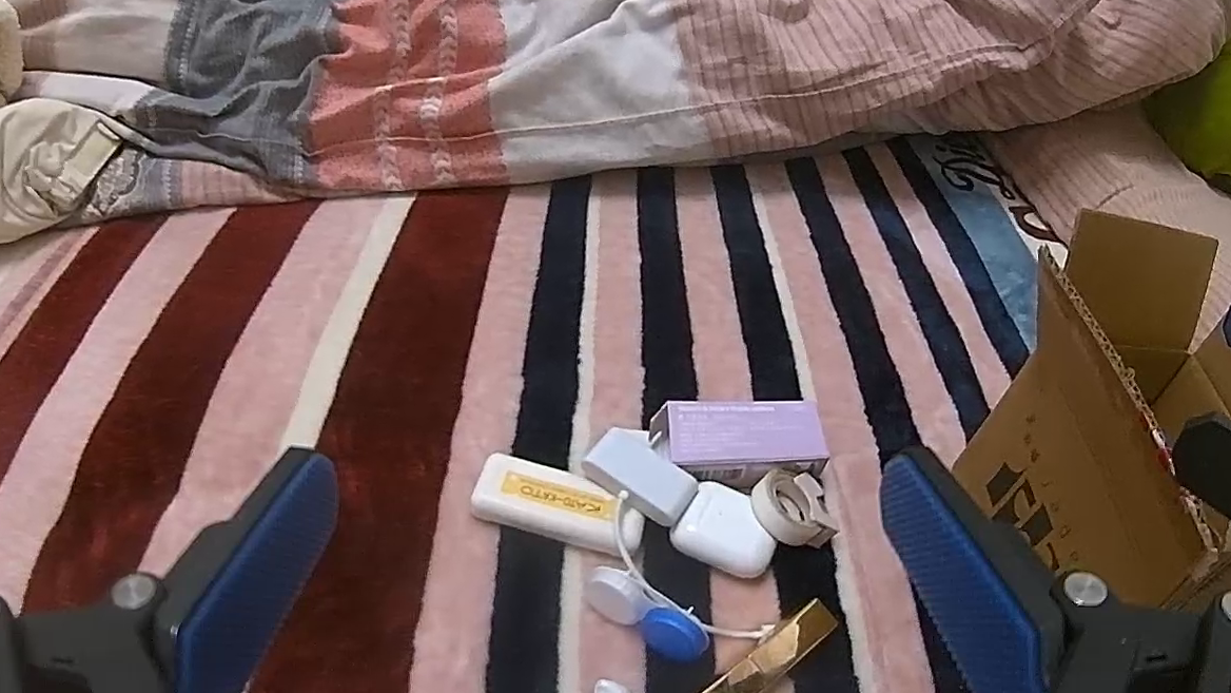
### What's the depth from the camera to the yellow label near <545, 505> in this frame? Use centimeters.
I'd say 29.1 centimeters.

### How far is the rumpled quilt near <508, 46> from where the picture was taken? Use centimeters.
Roughly 49.4 centimeters from the viewpoint.

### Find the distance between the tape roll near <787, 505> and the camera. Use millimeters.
Its depth is about 292 millimeters.

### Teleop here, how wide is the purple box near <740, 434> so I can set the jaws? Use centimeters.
Looks like 4.4 centimeters.

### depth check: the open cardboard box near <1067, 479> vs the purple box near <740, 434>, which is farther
It would be the purple box.

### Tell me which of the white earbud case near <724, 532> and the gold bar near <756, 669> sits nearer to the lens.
Should be the gold bar.

